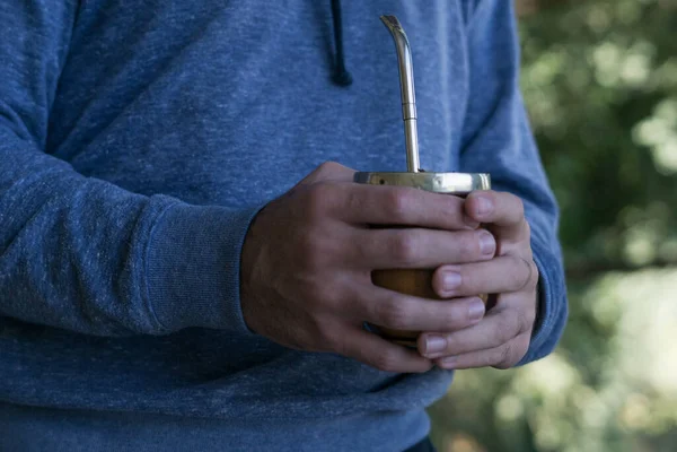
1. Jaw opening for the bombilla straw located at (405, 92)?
0.007 m
